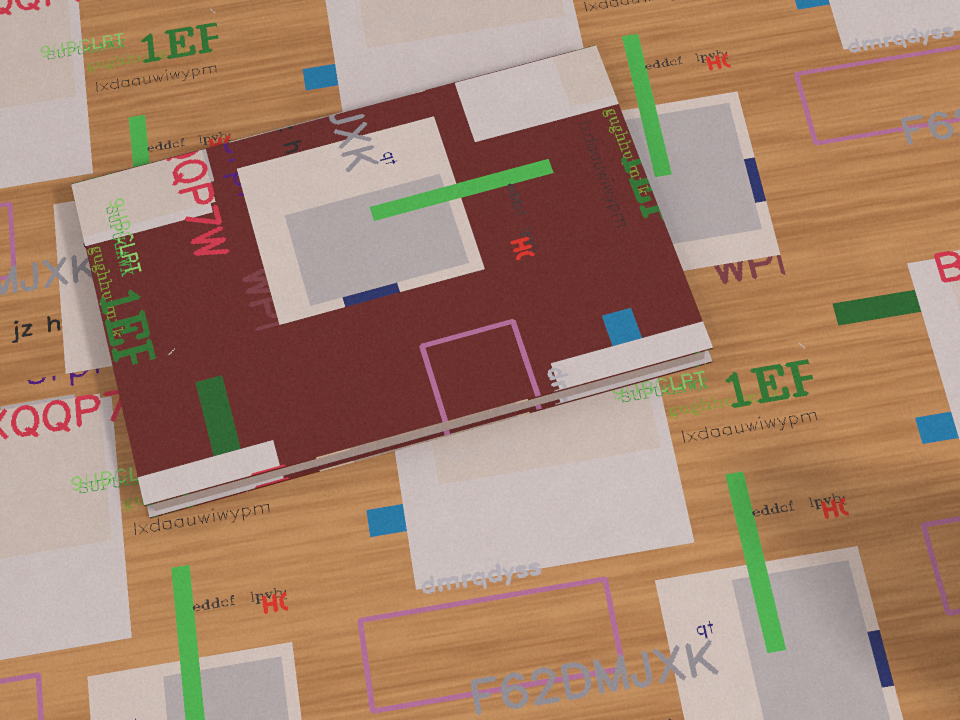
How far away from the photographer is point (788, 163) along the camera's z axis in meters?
0.72

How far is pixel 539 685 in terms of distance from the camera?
2.104 feet

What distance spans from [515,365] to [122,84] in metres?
0.18

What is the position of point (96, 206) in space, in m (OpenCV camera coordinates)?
(-0.123, -0.049, 0.722)

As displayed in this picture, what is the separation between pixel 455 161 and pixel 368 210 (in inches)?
1.28

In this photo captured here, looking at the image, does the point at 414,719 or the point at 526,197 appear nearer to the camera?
the point at 414,719

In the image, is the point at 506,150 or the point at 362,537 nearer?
the point at 362,537

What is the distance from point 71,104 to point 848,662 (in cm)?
31.7

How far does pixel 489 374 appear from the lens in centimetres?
68.2

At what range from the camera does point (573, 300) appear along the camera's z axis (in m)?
0.69

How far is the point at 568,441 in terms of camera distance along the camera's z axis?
67.9cm

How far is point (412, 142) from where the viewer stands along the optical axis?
2.382 ft

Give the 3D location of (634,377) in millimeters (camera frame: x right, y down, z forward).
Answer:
(47, 5, 687)

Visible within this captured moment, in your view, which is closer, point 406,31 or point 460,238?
point 460,238

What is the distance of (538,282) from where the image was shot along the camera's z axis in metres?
0.70

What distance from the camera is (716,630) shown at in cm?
64.6

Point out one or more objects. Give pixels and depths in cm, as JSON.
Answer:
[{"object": "book", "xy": [382, 279], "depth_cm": 70.1}]

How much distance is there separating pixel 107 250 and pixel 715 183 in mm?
194
